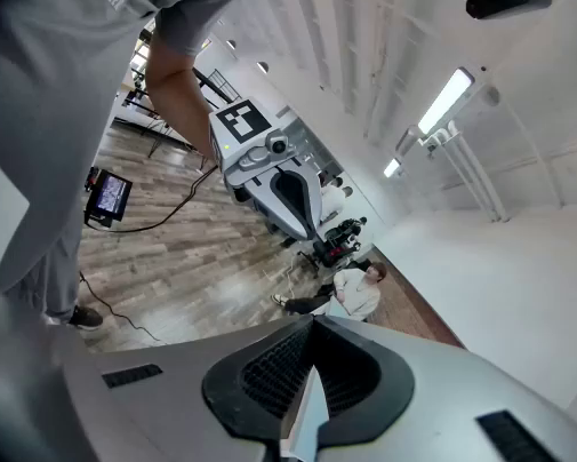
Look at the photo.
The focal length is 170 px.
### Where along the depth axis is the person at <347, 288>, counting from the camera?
It's about 2.02 metres away.

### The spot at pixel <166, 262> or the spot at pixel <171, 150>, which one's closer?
The spot at pixel <166, 262> sits closer.

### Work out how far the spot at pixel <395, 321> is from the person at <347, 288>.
I'd say 0.70 metres.

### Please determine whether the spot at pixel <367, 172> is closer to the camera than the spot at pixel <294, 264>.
No.

